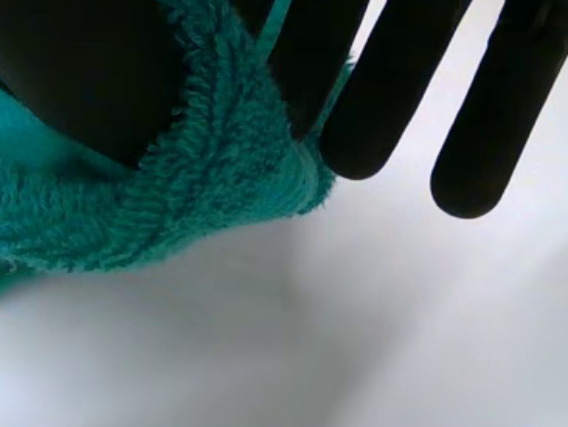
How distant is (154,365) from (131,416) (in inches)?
0.78

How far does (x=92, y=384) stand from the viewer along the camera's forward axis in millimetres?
205

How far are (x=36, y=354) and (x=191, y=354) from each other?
0.05 metres

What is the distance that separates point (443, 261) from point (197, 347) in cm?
13.7

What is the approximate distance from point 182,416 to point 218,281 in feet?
0.19

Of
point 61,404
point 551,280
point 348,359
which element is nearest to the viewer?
point 61,404

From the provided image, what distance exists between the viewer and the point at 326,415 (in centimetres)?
23.0

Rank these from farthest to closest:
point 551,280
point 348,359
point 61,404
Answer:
point 551,280
point 348,359
point 61,404

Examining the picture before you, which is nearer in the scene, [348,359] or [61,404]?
[61,404]

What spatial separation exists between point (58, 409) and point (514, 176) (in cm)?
29.1

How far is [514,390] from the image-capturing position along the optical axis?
0.27 m

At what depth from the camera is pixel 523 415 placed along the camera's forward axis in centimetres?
26.5

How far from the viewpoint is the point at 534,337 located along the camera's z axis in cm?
29.5

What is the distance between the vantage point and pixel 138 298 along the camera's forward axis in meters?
0.23

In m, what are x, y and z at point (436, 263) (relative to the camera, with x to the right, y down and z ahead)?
(0.075, 0.024, 0.303)

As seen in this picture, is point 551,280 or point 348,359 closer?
point 348,359

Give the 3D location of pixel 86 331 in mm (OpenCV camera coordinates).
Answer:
(-70, 41, 215)

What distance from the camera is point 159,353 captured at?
0.22 m

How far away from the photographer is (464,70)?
1.416 feet

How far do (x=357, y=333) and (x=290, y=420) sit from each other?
0.05m

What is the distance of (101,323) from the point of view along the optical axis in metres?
0.22

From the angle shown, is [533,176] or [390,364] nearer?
[390,364]

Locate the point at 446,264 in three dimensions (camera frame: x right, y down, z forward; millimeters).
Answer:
(80, 25, 304)
